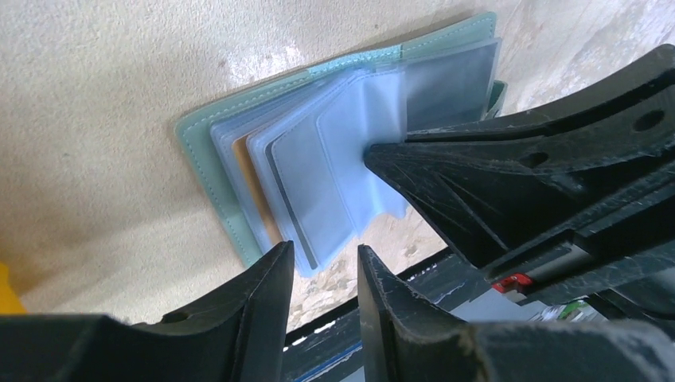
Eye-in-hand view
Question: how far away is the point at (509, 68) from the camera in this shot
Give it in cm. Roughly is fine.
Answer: roughly 21 centimeters

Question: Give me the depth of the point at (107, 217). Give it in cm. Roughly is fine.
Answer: roughly 13 centimeters

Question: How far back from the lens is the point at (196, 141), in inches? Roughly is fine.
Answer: roughly 5 inches

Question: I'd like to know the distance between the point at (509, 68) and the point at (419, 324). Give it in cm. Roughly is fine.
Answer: roughly 20 centimeters

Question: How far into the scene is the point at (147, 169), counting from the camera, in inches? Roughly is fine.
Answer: roughly 5 inches

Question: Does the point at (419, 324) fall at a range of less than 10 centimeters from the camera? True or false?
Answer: true

